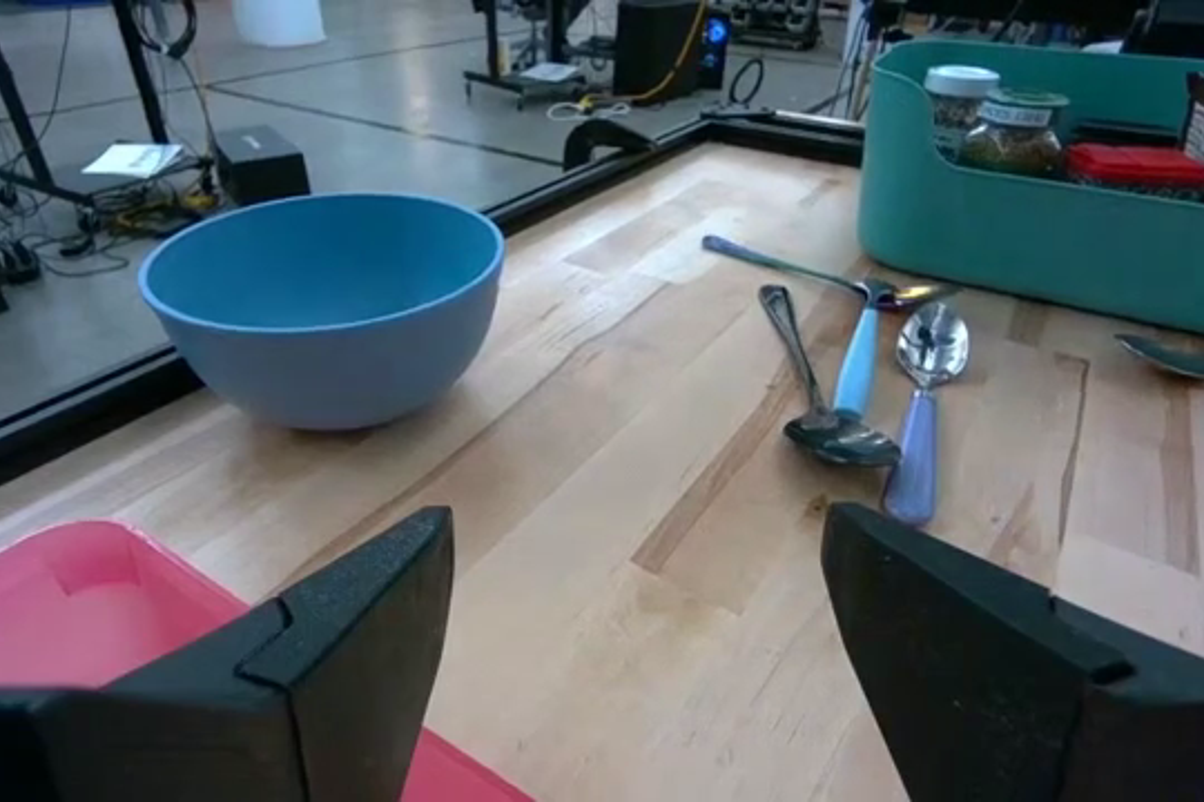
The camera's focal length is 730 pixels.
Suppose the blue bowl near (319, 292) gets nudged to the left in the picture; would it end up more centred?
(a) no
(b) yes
(a) no
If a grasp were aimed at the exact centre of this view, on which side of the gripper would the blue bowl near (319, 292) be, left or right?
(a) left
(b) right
(a) left
